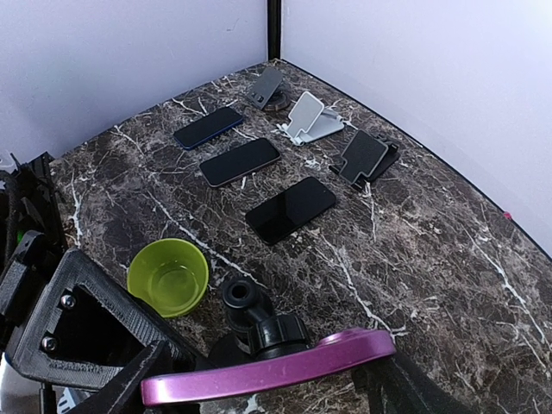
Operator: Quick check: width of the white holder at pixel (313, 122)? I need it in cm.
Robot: I'd estimate 8.9 centimeters.
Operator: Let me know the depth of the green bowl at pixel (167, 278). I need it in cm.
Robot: The depth is 39.9 centimeters.
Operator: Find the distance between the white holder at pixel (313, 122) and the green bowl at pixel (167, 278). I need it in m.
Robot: 0.380 meters or so.
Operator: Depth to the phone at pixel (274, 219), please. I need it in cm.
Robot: Maybe 47.0 centimeters.
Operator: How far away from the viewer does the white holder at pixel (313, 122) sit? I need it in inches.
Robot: Its depth is about 21.5 inches.
